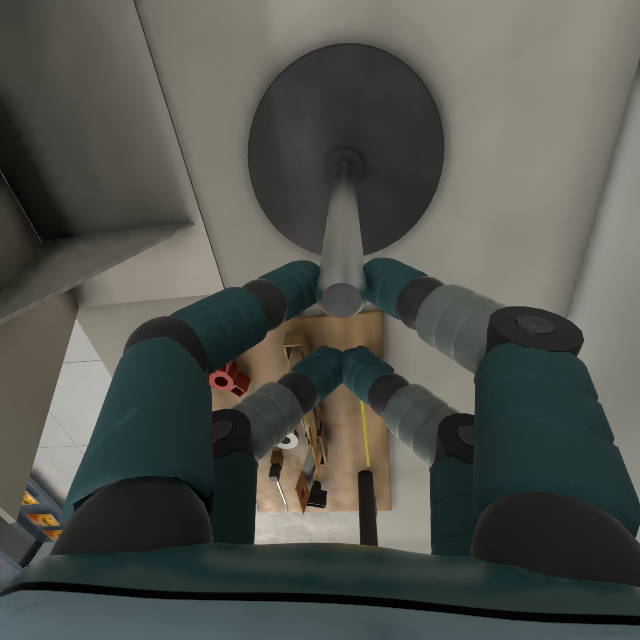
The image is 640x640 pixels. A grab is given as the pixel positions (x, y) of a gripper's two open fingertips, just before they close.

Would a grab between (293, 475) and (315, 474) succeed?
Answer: No

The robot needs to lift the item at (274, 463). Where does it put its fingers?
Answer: [[266, 461], [288, 459]]

